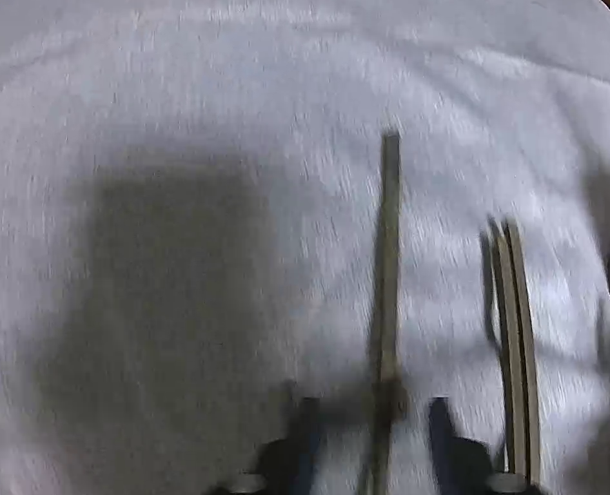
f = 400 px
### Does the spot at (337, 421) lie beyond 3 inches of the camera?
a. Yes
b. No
a. Yes

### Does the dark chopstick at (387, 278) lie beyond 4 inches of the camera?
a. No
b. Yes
b. Yes

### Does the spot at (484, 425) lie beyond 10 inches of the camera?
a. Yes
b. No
b. No

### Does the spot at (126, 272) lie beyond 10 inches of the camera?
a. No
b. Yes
a. No

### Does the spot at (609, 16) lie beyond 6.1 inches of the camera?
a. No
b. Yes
b. Yes

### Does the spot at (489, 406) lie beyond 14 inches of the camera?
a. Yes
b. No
b. No

